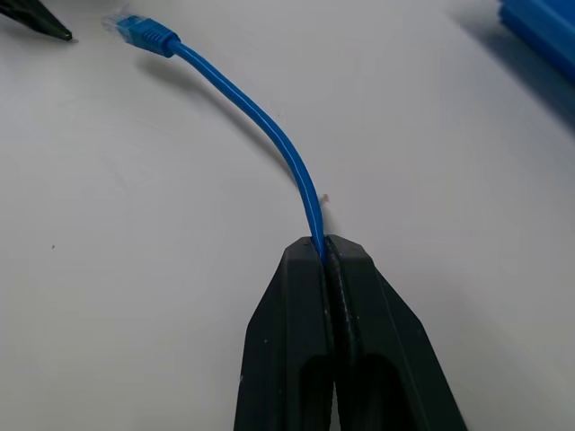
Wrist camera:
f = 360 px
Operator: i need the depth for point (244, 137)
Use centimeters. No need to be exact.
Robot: 13 cm.
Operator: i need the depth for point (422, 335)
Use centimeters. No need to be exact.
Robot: 6 cm.
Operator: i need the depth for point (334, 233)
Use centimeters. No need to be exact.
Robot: 11 cm.
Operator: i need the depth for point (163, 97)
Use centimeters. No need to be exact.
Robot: 15 cm.
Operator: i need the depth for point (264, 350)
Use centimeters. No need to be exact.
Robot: 6 cm.
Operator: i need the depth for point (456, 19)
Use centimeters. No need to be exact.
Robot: 18 cm.
